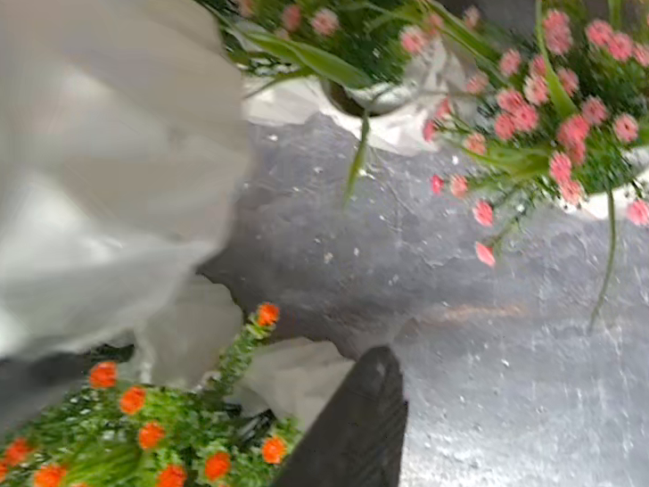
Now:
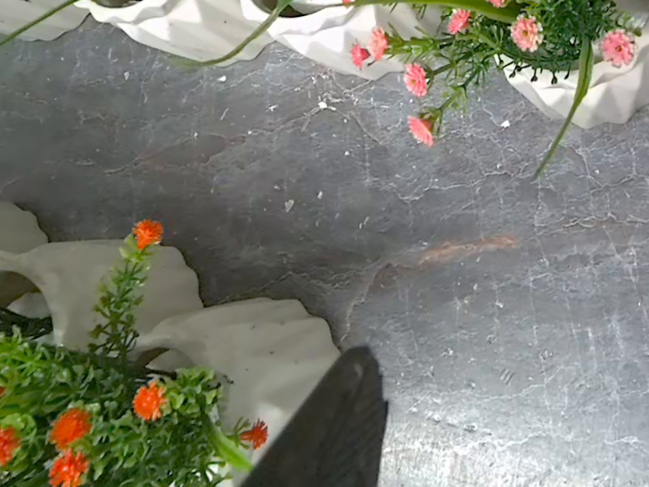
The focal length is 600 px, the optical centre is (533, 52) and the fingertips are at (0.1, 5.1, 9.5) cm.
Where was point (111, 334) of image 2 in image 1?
[222, 383]
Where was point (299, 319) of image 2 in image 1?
[337, 361]
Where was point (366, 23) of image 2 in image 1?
[418, 123]
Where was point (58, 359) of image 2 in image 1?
[188, 403]
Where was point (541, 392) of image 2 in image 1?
[535, 438]
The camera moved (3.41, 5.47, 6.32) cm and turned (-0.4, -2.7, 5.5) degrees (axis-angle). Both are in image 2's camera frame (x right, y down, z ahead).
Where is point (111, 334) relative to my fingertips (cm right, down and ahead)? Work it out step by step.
Match in image 1: (222, 383)
Lens distortion: small
With the camera's turn undone = (222, 383) rotated by (0.4, 2.7, -5.5) degrees = (290, 397)
Parallax in x = 290 - 111 = 179 px
Pixels from centre = 290 - 533 = -243 px
Depth = (focal length × move right - pixels from centre × move ahead) / parallax = (600 × 3.41 - (-243) × 6.32) / 179 = (2046 - (-1535.76)) / 179 = 3581.76 / 179 = 20.0 cm
Right of the camera ≈ -14.1 cm
Down from the camera ≈ 8.8 cm
Offset = (right, down, depth) - fingertips = (-14.1, 8.8, 20.0) - (0.1, 5.1, 9.5) = (-14.2, 3.7, 10.5) cm
Between the fingers? no
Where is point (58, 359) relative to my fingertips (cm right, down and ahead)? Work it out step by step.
Match in image 1: (188, 403)
Lens distortion: small
With the camera's turn undone = (188, 403) rotated by (0.4, 2.7, -5.5) degrees = (260, 418)
Parallax in x = 260 - 58 = 202 px
Pixels from centre = 260 - 533 = -273 px
Depth = (focal length × move right - pixels from centre × move ahead) / parallax = (600 × 3.41 - (-273) × 6.32) / 202 = (2046 - (-1725.36)) / 202 = 3771.36 / 202 = 18.7 cm
Right of the camera ≈ -14.8 cm
Down from the camera ≈ 8.9 cm
Offset = (right, down, depth) - fingertips = (-14.8, 8.9, 18.7) - (0.1, 5.1, 9.5) = (-14.9, 3.8, 9.2) cm
Between the fingers? no
